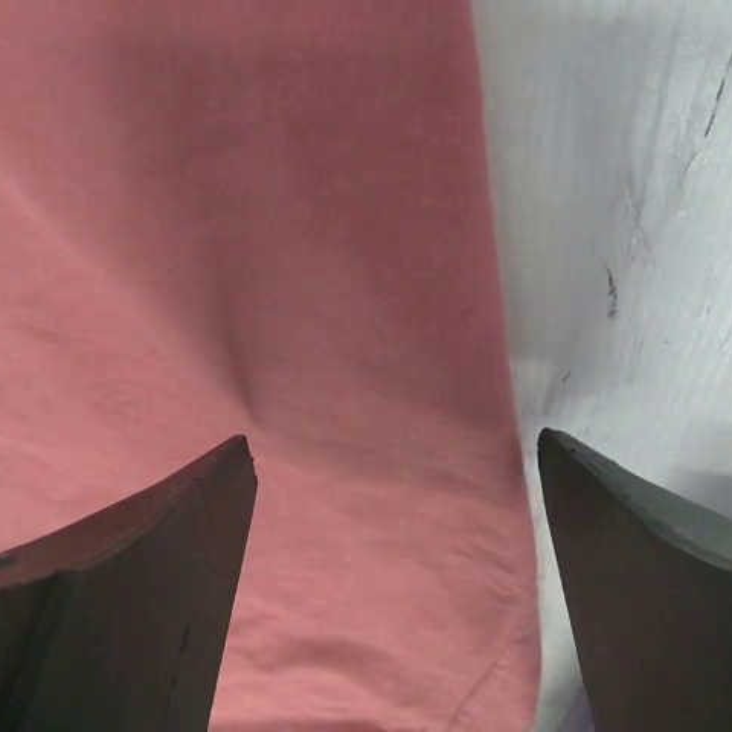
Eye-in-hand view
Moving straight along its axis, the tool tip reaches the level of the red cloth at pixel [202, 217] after 2.9 cm.
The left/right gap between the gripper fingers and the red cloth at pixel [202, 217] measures 4.3 cm left.
